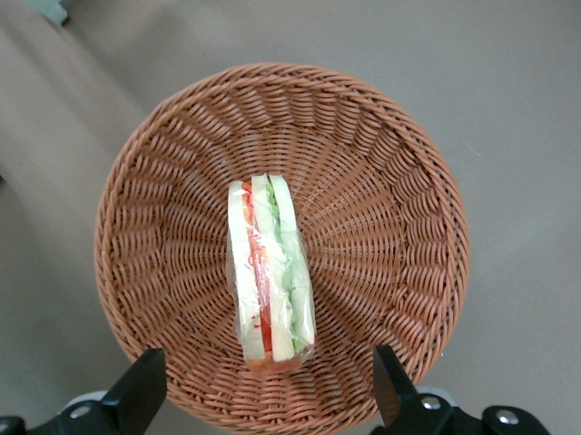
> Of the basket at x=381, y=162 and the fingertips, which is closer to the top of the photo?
The basket at x=381, y=162 is closer to the top edge than the fingertips.
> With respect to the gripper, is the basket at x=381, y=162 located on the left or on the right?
Right, no doubt.
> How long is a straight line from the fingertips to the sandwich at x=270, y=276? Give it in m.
0.068 m away.
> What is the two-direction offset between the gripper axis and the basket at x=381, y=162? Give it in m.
You'd move 0.087 m right and 0.080 m up.
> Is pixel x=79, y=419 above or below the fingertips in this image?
In the image, pixel x=79, y=419 is below the fingertips.
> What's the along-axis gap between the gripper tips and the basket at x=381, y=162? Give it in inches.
I'd say 5.8 in.
